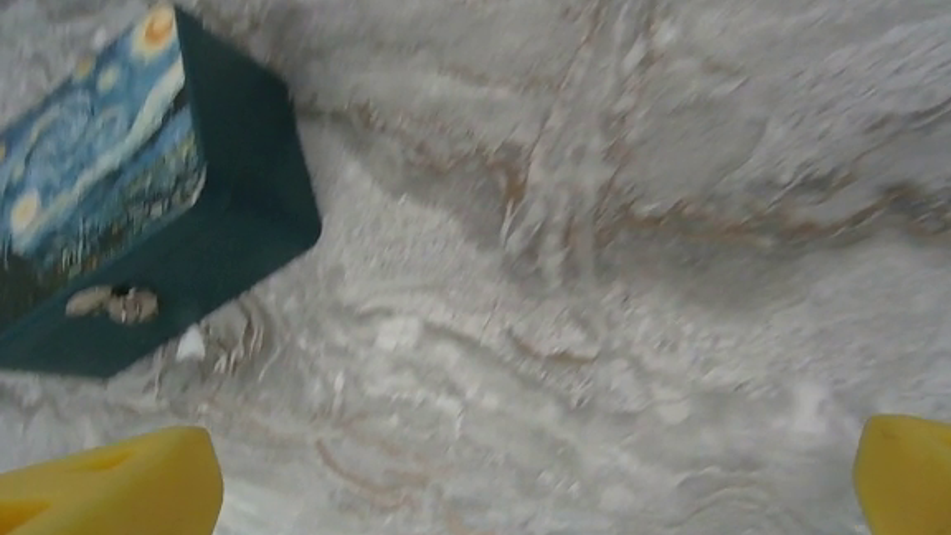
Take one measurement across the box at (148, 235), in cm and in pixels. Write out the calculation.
True span ≈ 14.2 cm
Edge pixels: (53, 91), (202, 317)
Span in pixels = √((202 - 53)² + (317 - 91)²) = 271 px
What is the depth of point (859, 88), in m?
0.240
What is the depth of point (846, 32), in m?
0.249
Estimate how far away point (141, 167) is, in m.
0.284
